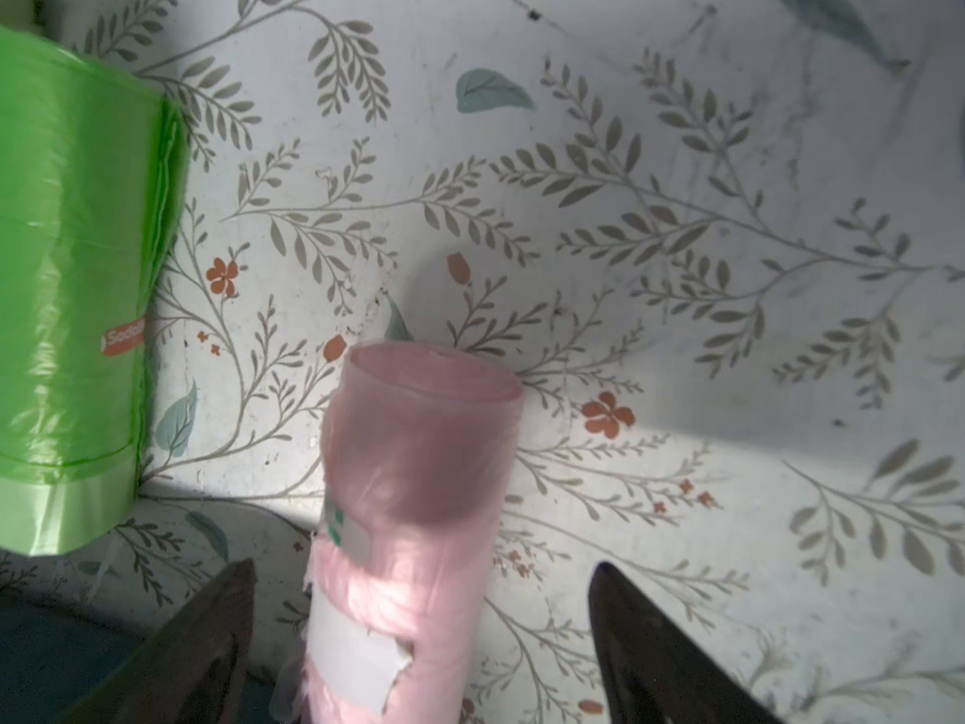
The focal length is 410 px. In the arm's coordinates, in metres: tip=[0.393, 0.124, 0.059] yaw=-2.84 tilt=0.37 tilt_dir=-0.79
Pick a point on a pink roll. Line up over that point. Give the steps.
Pink roll: at (414, 501)
Spot straight below the gripper: (428, 582)
Gap right in the image: about -0.004 m
Gap up in the image: about 0.019 m
Image right, in the arm's axes = (cos(yaw), sin(yaw)) = (cos(-2.84), sin(-2.84)) = (-0.955, -0.297)
Image up, in the arm's axes = (-sin(yaw), cos(yaw)) = (0.297, -0.955)
Move = gap right * image right + gap up * image up = -0.004 * (-0.955, -0.297) + 0.019 * (0.297, -0.955) = (0.009, -0.017) m
Goal = tip + move = (0.393, 0.124) + (0.009, -0.017) = (0.402, 0.107) m
Length of the move = sqrt(0.009^2 + (-0.017)^2) = 0.019 m
Lined up already (within 0.02 m)? 0.019 < 0.02, so yes
